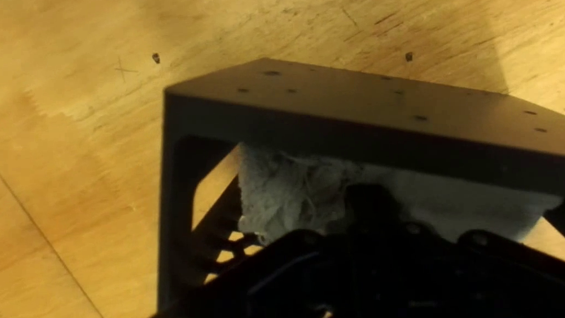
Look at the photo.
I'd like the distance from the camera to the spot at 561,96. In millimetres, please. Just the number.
209
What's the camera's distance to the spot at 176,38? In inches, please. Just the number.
9.2
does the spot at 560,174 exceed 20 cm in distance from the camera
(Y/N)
N
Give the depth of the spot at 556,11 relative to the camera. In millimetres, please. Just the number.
198
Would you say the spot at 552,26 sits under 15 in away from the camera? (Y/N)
Y
